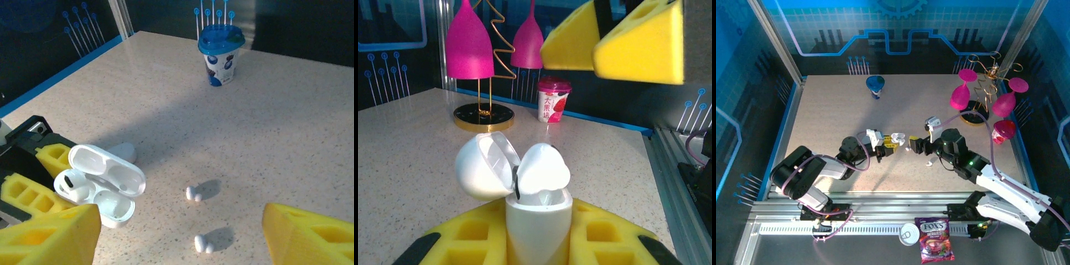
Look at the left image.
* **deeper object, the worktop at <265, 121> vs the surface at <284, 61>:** the surface at <284, 61>
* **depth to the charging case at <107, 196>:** 15.6 cm
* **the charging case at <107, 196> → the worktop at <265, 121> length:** 34.5 cm
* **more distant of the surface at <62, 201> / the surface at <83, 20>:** the surface at <83, 20>
